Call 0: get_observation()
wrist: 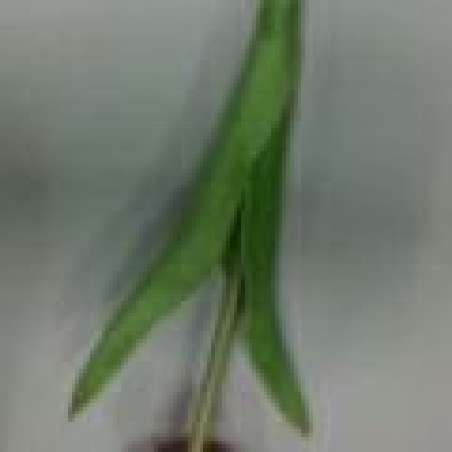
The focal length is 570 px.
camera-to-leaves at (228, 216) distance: 5.1 inches
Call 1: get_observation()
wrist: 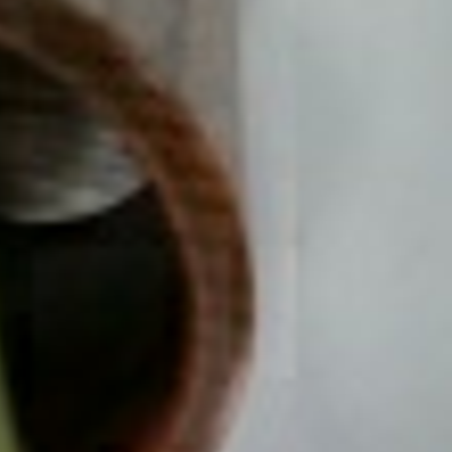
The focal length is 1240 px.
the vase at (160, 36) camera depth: 6.0 inches
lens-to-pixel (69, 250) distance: 10.4 inches
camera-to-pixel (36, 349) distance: 8.7 inches
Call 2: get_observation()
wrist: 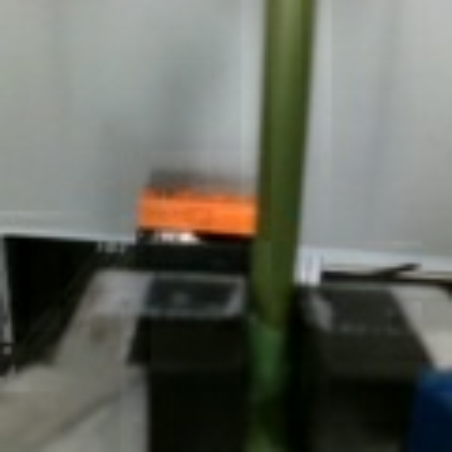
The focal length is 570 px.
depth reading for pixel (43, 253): 47.6 inches
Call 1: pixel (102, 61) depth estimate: 5.5 inches
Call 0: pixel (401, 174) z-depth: 5.8 inches
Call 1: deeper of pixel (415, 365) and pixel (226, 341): pixel (415, 365)
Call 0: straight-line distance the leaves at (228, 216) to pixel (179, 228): 0.5 inches
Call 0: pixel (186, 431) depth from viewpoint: 6.9 inches
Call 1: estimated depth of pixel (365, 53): 11.5 inches
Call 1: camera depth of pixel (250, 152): 11.8 inches
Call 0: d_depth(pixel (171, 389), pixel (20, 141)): 1.1 inches
